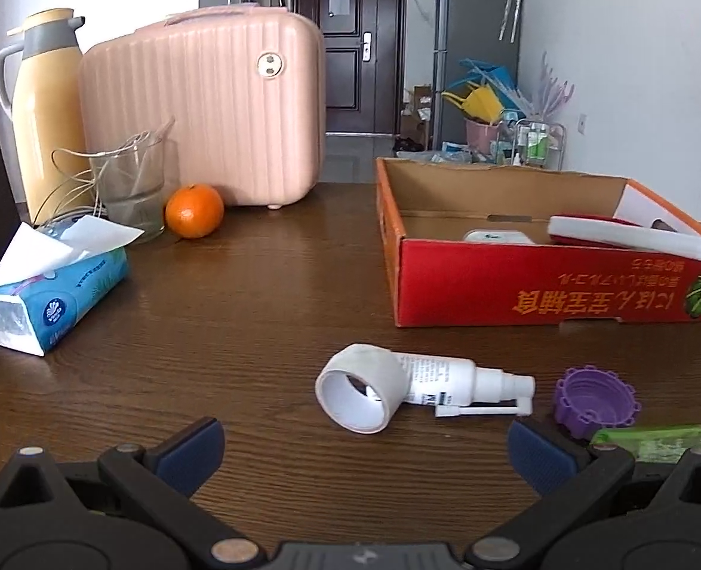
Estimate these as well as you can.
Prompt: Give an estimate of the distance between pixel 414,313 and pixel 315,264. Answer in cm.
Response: The distance is about 12.9 cm.

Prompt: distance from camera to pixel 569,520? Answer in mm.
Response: Close to 62 mm.

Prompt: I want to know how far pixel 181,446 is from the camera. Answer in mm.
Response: The camera is 105 mm from pixel 181,446.

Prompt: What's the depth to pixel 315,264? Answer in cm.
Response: Roughly 41.1 cm.

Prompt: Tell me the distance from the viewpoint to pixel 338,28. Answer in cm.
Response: The depth is 411.4 cm.

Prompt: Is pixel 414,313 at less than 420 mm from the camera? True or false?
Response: True.

